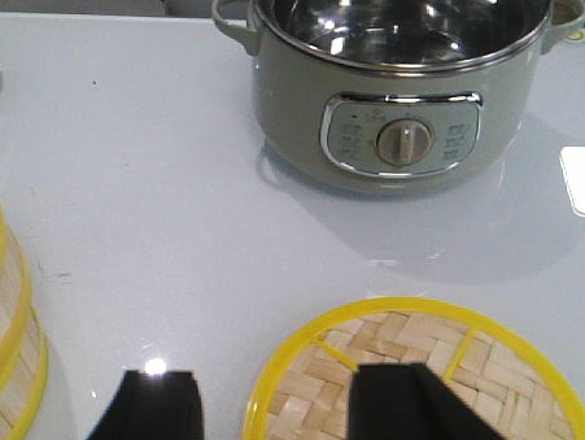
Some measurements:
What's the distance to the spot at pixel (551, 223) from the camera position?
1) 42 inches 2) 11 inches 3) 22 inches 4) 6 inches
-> 3
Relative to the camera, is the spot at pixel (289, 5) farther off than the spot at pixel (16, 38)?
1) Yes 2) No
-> 2
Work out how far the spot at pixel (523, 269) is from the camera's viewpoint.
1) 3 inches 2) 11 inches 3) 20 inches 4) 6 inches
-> 3
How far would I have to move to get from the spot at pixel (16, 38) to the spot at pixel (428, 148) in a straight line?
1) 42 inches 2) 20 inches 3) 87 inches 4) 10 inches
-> 2
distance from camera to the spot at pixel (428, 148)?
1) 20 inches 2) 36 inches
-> 1
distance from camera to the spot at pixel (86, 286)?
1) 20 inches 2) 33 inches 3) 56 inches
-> 1
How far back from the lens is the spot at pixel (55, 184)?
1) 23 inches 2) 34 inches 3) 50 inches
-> 1
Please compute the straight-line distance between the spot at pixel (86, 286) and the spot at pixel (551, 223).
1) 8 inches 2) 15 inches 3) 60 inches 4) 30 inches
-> 2
